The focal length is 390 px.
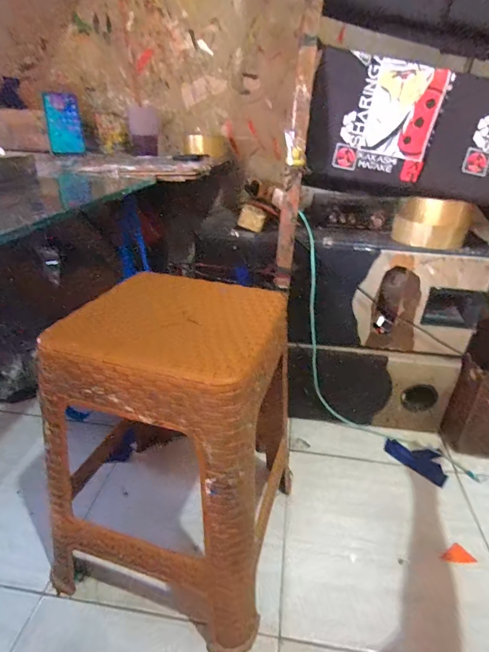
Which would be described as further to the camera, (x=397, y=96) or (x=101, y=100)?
(x=101, y=100)

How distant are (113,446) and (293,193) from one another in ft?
2.150

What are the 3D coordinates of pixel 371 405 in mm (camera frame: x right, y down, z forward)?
(333, 208, 1006)

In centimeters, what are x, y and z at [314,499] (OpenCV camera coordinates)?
(15.3, 38.3, 84.7)

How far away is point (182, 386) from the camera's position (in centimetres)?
43.4

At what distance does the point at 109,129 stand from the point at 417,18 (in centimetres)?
72.0

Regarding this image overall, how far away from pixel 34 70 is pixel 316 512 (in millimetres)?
1304

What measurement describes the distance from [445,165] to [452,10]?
276 millimetres

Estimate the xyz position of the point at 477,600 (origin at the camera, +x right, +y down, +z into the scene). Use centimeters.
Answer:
(40.8, 48.1, 67.5)

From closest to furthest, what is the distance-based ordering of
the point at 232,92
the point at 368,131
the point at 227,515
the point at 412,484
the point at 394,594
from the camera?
1. the point at 227,515
2. the point at 394,594
3. the point at 368,131
4. the point at 412,484
5. the point at 232,92

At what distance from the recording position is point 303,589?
0.678 m

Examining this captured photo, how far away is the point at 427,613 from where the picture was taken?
648 mm

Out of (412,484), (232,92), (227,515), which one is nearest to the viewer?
(227,515)

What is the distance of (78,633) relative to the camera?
0.605 meters

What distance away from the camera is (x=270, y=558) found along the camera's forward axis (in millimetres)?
708

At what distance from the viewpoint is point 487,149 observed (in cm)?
72.5

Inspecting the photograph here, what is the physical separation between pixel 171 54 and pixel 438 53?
2.044ft

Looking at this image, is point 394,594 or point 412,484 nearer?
point 394,594

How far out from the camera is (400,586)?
685 millimetres

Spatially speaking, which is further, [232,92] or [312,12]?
[232,92]

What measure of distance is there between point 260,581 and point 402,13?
1081 millimetres

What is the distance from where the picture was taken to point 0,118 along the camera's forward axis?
3.054 ft

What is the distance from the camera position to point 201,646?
1.938 feet
